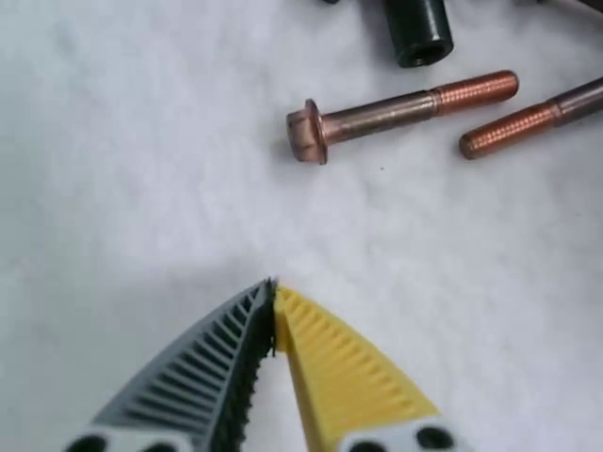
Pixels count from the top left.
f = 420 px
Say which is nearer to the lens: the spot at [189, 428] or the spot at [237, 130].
the spot at [189, 428]

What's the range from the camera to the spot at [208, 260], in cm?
about 14.0 centimetres

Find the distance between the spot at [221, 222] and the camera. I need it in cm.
about 14.1 centimetres

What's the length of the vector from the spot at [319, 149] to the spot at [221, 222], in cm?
about 4.1 centimetres

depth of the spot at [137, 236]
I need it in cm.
about 14.2 centimetres

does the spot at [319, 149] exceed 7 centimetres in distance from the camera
yes

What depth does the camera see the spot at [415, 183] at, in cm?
about 14.0 centimetres

